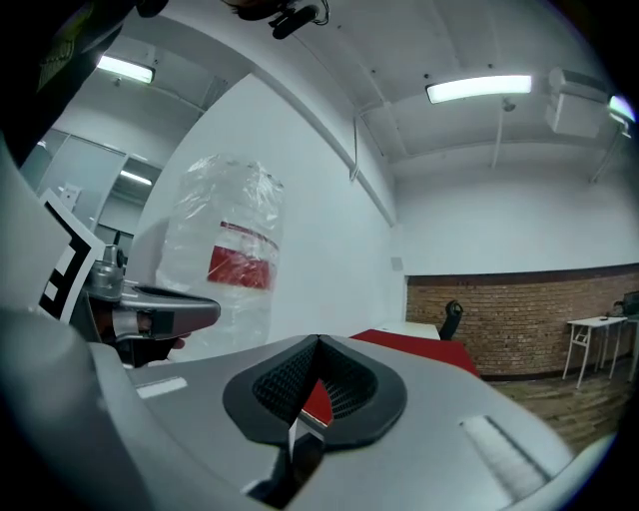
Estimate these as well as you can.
> Tell me the distance between the camera and point (329, 124). (in centimetres)
~89.6 cm.
> Tell me the distance between the camera and point (245, 335). (in centimetres)
~22.1 cm.
> Tell me the distance between the camera and point (298, 323). (in centimetres)
~67.7 cm.
> Tell me the distance between the camera and point (341, 247). (in centimetres)
~101.0 cm.
